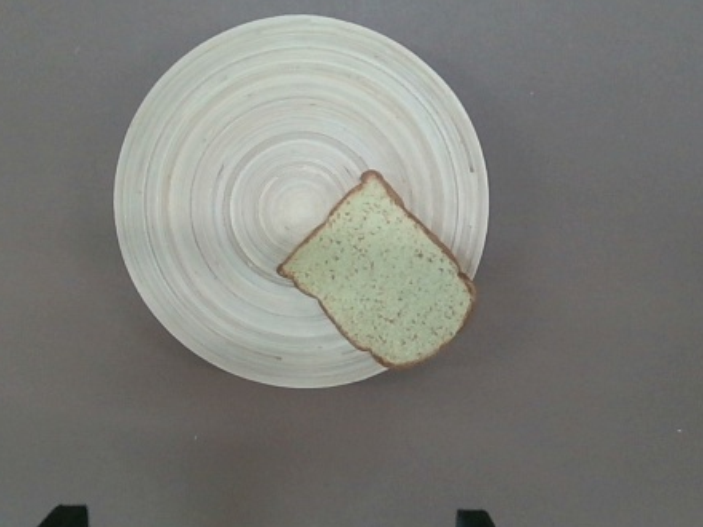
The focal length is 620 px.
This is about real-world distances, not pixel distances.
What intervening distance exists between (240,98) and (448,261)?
0.681 feet

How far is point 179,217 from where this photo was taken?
512 millimetres

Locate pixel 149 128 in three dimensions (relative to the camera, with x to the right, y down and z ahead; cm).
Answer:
(-15.8, -10.5, 47.7)

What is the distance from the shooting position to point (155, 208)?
503 millimetres

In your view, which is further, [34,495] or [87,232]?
[34,495]

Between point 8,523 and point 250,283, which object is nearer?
point 250,283

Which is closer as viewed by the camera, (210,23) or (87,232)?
(210,23)

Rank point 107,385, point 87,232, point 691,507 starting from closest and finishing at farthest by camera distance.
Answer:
point 87,232, point 107,385, point 691,507

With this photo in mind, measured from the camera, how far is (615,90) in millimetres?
515

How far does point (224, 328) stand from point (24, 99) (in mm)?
253

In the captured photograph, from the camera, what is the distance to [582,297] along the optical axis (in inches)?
22.09

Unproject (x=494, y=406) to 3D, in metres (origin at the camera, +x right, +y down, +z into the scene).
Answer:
(0.134, 0.135, 0.586)

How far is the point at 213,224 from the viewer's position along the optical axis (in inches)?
20.52

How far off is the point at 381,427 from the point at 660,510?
0.293 m

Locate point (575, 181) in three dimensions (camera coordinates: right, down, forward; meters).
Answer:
(0.188, -0.069, 0.535)

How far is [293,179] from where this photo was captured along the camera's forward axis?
51.9cm

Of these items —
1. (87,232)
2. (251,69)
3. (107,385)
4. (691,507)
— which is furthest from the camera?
(691,507)

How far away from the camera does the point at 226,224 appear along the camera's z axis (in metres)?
0.524

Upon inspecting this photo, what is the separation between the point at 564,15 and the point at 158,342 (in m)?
0.441

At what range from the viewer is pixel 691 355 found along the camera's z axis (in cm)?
57.7

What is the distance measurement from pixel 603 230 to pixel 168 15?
404 mm

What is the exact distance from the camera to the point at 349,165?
1.685 feet
